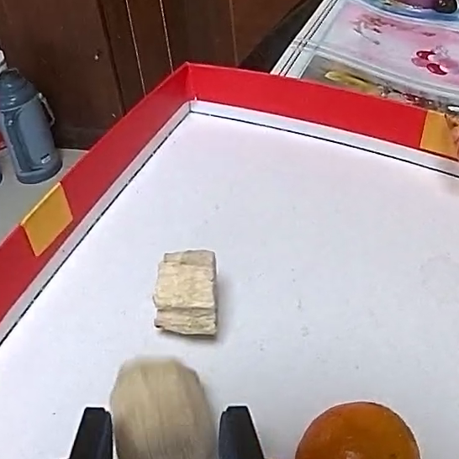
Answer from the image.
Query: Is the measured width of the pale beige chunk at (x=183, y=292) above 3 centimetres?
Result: no
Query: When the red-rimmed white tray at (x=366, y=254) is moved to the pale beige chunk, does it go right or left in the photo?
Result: left
